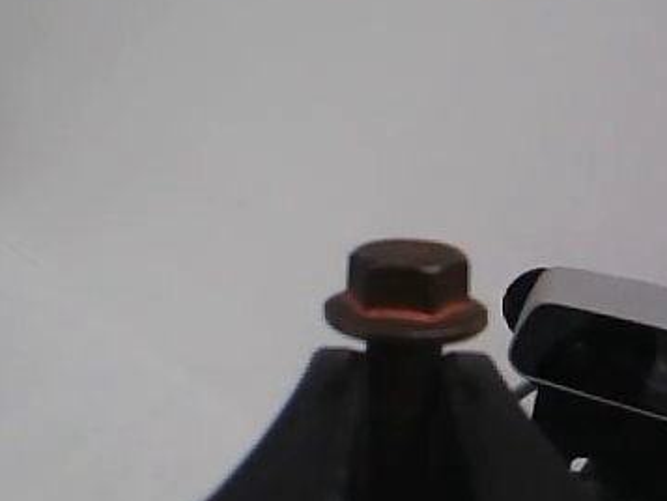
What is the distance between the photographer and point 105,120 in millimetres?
823

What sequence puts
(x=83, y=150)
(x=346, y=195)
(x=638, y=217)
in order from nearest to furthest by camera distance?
(x=638, y=217)
(x=346, y=195)
(x=83, y=150)

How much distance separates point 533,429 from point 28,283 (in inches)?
31.63

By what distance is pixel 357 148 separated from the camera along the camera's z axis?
2.421 ft

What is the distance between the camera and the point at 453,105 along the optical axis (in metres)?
0.697

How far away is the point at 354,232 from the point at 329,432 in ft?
2.174

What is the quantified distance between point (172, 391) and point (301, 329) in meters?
0.122

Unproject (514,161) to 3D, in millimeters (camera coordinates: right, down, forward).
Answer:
(137, -67, 688)

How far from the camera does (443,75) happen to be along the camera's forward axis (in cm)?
69.4

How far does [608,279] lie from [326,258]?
555mm

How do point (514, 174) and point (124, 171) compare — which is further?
point (124, 171)

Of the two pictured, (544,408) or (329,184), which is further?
(329,184)

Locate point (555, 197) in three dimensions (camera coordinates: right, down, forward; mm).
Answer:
(166, -39, 678)

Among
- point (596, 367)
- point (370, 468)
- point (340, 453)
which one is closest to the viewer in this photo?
point (340, 453)

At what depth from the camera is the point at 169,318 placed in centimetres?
84.2

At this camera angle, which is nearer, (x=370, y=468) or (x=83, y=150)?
(x=370, y=468)

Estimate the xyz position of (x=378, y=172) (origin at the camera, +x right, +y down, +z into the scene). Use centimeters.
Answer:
(3.6, -6.2, 73.5)

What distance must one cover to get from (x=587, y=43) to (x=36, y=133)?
497 millimetres

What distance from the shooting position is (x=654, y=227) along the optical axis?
2.145 feet

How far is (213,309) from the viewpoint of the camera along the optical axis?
2.704ft

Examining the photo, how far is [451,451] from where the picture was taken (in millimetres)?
100

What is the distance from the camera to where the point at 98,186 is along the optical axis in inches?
33.05

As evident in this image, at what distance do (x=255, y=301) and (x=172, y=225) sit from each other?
10.0 cm
